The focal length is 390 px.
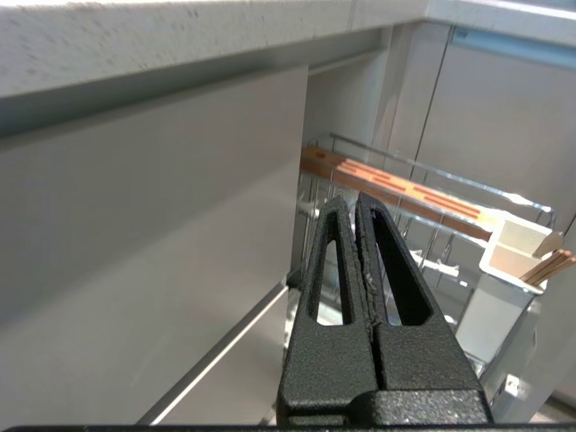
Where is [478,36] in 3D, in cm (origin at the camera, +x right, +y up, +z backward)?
(32.3, 30.6, -63.8)

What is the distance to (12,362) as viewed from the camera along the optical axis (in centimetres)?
29.5

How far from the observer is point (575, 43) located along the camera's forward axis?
1.811ft

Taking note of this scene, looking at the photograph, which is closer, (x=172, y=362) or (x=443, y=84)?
(x=172, y=362)

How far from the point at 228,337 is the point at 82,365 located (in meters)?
0.239

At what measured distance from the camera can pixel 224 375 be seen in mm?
577

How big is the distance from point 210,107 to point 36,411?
0.295m

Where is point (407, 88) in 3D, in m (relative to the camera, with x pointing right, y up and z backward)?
(0.232, 0.250, -0.747)

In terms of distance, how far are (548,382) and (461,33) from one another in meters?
0.563

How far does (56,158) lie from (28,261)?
2.92 inches

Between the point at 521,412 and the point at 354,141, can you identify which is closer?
the point at 521,412

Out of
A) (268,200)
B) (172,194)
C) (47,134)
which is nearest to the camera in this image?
(47,134)

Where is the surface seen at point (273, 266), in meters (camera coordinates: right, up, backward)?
(-0.023, -0.076, -0.583)

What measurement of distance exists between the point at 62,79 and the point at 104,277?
0.541 feet

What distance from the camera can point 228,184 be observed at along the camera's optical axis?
0.420 meters

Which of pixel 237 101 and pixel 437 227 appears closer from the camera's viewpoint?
pixel 237 101

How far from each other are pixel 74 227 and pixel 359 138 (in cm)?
60.8

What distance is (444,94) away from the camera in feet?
2.345

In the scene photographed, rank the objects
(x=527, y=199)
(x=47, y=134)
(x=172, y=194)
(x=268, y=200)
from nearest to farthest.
(x=47, y=134) < (x=172, y=194) < (x=268, y=200) < (x=527, y=199)

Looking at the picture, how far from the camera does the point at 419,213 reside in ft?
2.047

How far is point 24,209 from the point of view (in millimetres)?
260

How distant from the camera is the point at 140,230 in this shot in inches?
13.56

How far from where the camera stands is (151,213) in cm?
34.9
